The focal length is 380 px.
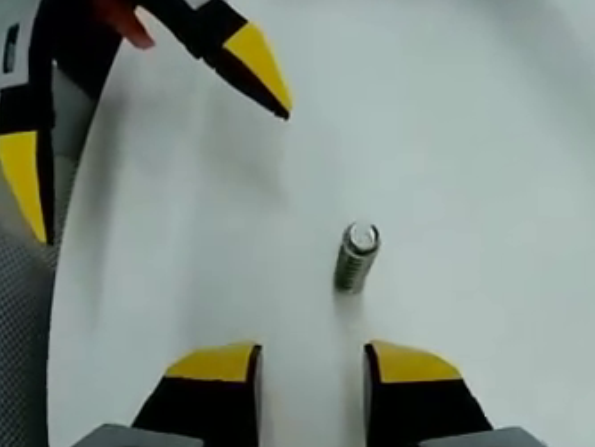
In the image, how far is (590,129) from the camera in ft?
0.789

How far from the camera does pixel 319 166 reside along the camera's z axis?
225 millimetres

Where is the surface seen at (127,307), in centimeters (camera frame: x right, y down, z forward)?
(-9.1, 4.7, 18.7)

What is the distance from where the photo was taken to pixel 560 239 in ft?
0.651

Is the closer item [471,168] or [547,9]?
[471,168]

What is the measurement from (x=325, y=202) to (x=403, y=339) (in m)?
0.088

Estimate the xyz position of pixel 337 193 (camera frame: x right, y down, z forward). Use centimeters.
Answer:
(2.3, -1.7, 21.7)

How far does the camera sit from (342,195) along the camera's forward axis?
216 millimetres

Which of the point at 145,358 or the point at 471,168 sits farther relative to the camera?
the point at 471,168

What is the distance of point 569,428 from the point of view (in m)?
0.146

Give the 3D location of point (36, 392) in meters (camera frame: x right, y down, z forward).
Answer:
(-0.169, 0.117, 0.187)

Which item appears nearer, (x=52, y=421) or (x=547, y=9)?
(x=52, y=421)

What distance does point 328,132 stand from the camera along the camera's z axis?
237 mm

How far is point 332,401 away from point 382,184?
0.411 ft

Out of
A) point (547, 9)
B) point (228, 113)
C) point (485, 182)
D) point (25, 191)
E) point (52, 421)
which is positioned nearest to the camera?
point (25, 191)

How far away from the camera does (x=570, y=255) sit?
194mm

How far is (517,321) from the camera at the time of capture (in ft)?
0.585

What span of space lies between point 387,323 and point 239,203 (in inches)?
4.12

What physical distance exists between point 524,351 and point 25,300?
307mm

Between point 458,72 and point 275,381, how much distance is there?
25.9cm

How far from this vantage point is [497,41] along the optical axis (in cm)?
28.8

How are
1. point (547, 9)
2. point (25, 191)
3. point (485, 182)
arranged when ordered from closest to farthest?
point (25, 191), point (485, 182), point (547, 9)

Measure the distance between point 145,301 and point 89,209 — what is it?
7.5 cm
